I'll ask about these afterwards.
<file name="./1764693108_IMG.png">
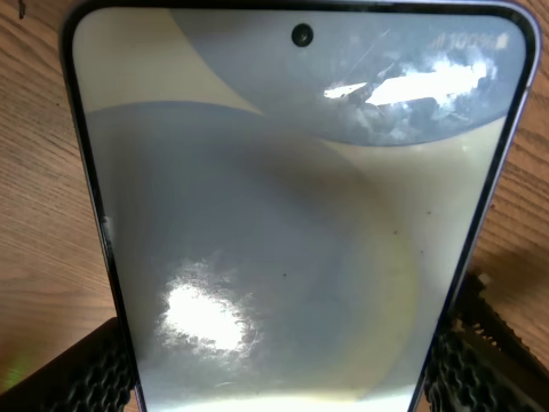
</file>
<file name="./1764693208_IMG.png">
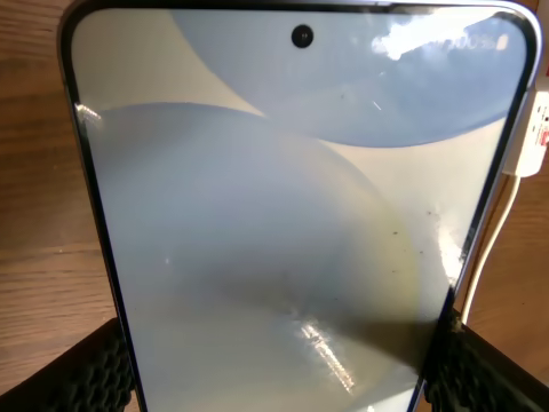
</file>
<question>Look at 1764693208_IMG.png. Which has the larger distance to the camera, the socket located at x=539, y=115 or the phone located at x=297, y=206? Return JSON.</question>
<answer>{"result": "socket"}</answer>
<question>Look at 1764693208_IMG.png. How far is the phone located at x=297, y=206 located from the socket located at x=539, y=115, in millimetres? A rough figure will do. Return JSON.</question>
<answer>{"result_mm": 505}</answer>
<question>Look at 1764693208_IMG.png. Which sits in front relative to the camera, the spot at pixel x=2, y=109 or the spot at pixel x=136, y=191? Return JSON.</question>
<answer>{"result": "spot at pixel x=136, y=191"}</answer>
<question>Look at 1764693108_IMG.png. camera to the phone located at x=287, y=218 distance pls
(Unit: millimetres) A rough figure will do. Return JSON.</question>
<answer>{"result_mm": 73}</answer>
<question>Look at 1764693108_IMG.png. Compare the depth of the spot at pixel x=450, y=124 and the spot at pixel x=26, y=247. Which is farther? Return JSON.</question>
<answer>{"result": "spot at pixel x=26, y=247"}</answer>
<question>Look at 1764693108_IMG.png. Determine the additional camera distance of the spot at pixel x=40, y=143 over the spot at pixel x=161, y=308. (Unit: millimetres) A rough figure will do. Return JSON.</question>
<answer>{"result_mm": 117}</answer>
